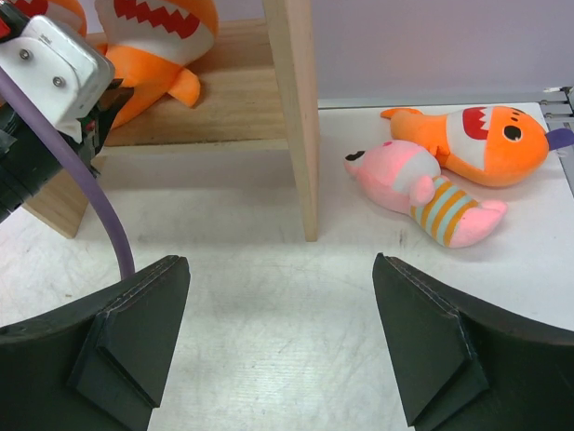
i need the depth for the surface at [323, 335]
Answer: around 0.452 metres
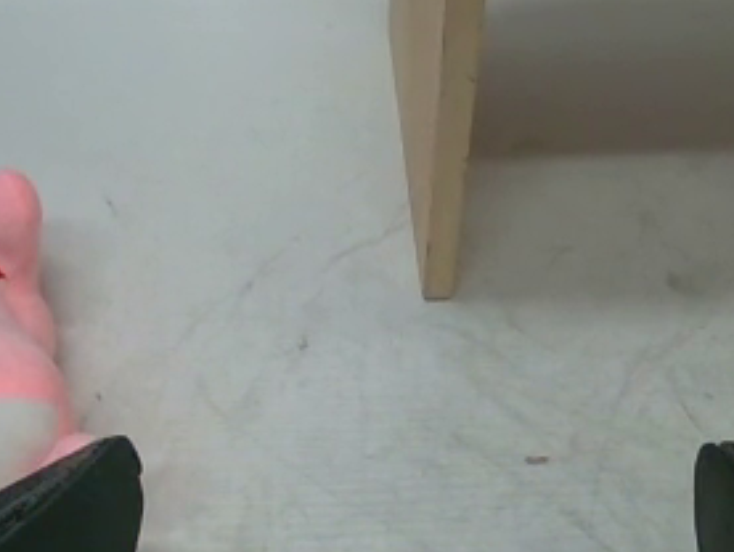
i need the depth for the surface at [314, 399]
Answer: around 0.482 metres
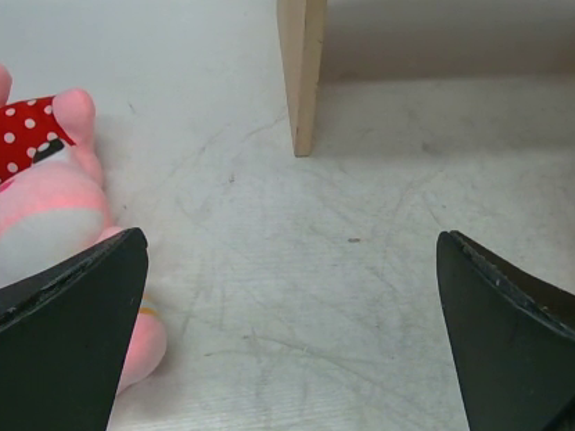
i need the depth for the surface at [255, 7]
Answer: around 0.620 metres
